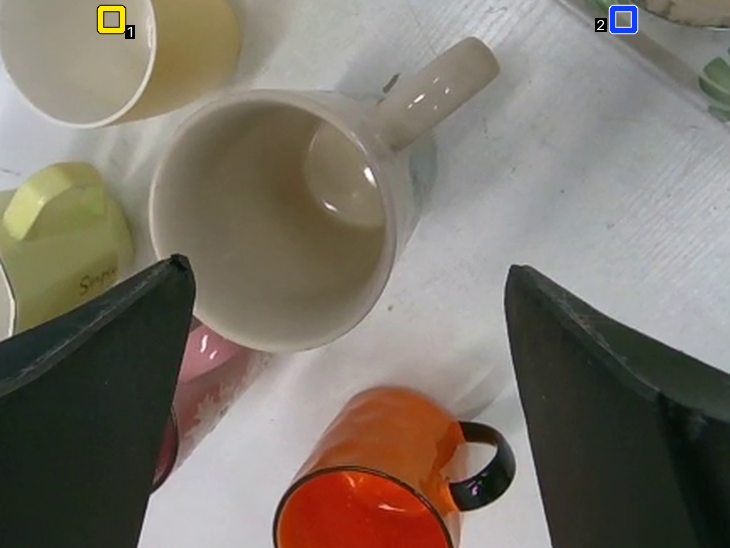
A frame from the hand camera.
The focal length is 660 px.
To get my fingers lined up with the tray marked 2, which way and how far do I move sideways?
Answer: right: 12.1 centimeters
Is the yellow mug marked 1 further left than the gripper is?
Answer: yes
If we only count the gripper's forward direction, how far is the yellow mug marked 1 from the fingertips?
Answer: 20.0 centimeters
